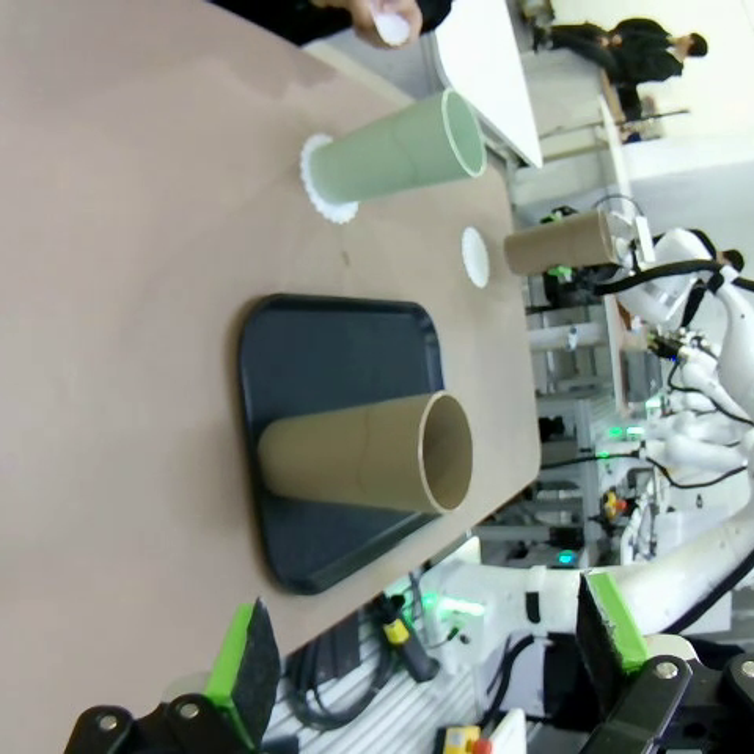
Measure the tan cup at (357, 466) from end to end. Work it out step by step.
Real span ≈ 16.5 cm
Opposite edges: (266, 483), (472, 446)
Span in the image = √((472 - 266)² + (483 - 446)²) = 209 px
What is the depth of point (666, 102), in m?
3.634
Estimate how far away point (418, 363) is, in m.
0.691
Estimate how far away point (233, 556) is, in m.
0.420
